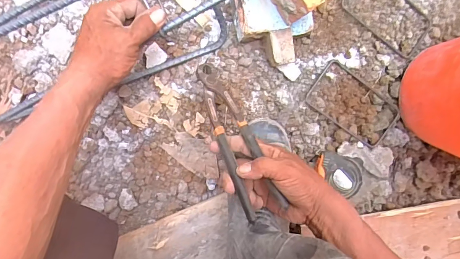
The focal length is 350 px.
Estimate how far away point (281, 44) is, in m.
0.501
